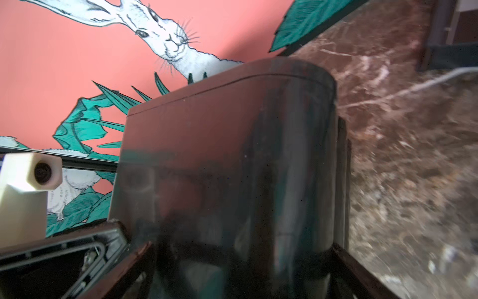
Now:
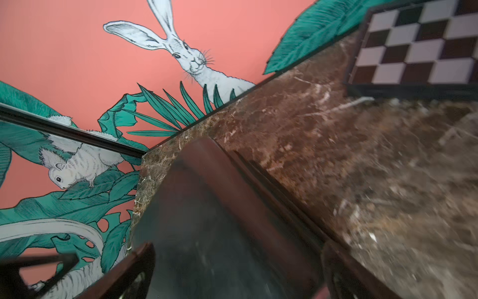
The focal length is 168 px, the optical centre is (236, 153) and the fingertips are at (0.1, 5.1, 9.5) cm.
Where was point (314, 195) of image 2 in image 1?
[385, 235]
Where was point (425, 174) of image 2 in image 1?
out of view
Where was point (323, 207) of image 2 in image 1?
[405, 256]
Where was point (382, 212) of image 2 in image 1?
out of view
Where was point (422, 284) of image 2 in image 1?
out of view
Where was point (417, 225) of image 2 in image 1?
out of view
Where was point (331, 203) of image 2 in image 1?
[420, 250]
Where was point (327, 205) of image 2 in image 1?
[413, 253]
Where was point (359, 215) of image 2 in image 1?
out of view
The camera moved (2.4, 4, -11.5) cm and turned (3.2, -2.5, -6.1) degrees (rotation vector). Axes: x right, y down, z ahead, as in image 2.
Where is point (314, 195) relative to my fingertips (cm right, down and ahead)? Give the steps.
In image 1: (385, 235)
Lens distortion: small
Without the rotation = (385, 235) rotated by (-3.2, 2.5, 6.1) degrees = (393, 268)
Shift in x = 393 - 314 = 79 px
Pixels from centre = 393 - 236 = 157 px
Depth = (focal length * move right - pixels from centre * move ahead) / shift = (168 * 2.4 - 157 * (-11.5)) / 79 = (403.2 - (-1805.5)) / 79 = 2208.7 / 79 = 28.0 cm
Right of the camera ~ 13.0 cm
Down from the camera ~ 6.5 cm
Offset = (right, down, depth) - fingertips = (13.0, 6.5, 28.0) - (0.1, 5.1, 9.5) = (12.9, 1.4, 18.5) cm
Between the fingers? no
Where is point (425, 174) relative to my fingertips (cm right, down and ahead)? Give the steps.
In image 1: out of view, so can't triangulate
Depth by eye ~ 20.8 cm
Right of the camera ~ 23.5 cm
Down from the camera ~ 2.4 cm
Offset = (right, down, depth) - fingertips = (23.5, 2.4, 20.8) - (0.1, 5.1, 9.5) = (23.4, -2.7, 11.3) cm
Between the fingers? no
